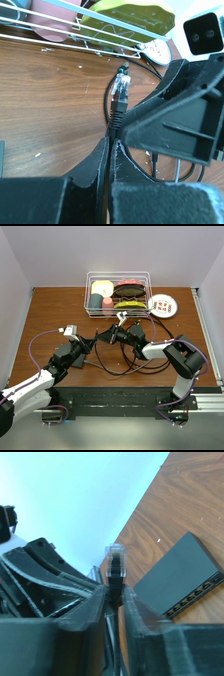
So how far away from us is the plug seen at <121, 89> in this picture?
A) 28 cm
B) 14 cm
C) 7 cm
B
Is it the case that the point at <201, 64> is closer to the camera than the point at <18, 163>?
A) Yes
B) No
A
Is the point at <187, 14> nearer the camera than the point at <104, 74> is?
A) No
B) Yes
A
